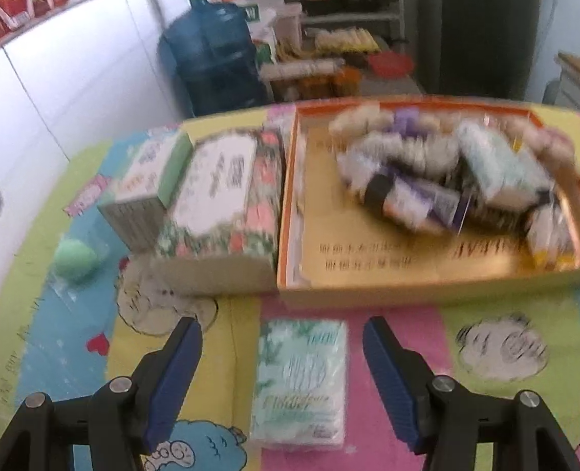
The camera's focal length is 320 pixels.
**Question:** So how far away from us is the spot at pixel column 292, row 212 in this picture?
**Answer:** 9.8 inches

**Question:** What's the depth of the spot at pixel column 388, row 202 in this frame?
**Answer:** 8.9 inches

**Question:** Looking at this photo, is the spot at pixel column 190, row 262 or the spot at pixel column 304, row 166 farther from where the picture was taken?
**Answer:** The spot at pixel column 304, row 166

